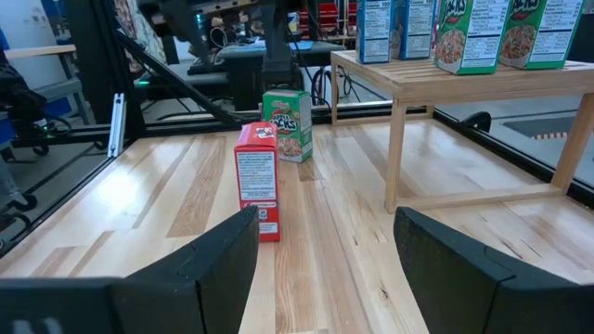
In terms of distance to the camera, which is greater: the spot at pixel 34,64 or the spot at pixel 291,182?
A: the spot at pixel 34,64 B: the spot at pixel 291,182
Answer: A
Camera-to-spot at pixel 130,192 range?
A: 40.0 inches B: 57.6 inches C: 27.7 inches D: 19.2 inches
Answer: D
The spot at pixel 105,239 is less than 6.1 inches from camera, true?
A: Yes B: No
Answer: B
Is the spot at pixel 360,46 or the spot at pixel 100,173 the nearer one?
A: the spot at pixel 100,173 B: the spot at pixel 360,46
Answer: B
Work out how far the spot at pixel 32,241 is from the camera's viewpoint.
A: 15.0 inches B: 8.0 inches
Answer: A
